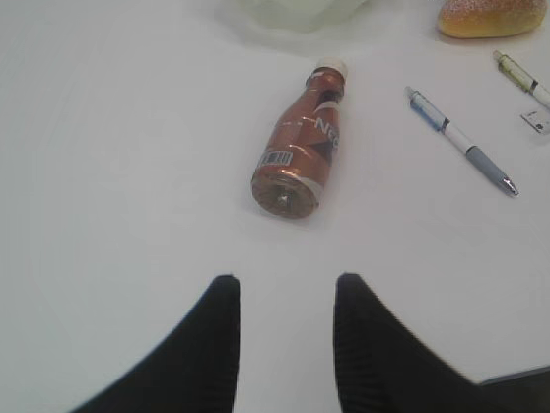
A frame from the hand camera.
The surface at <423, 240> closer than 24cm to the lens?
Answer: No.
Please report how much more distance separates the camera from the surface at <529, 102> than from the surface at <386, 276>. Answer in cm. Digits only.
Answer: 9.4
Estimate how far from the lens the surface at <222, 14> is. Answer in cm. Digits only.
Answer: 57.4
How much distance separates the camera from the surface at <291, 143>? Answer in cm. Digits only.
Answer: 37.9
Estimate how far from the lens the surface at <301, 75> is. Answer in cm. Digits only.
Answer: 50.8
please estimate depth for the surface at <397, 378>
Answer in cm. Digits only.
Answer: 7.7
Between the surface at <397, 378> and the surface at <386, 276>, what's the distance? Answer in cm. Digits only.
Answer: 30.7
